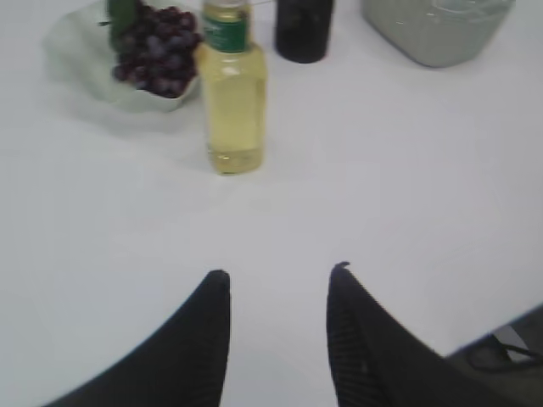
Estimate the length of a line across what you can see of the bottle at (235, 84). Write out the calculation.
Actual size ~ 5.6 cm
Edges: (203, 89), (265, 80)
Size in pixels = sqrt((265 - 203)**2 + (89 - 80)**2) = 63 px
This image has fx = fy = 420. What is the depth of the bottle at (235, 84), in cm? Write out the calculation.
Depth = focal length * actual size / size in pixels = 420 * 5.6 / 63 = 37.3 cm
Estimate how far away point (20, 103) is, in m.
0.508
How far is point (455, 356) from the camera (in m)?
0.360
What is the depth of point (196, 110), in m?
0.519
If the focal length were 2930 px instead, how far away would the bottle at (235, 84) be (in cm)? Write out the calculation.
Depth = focal length * actual size / size in pixels = 2930 * 5.6 / 63 = 260.4 cm
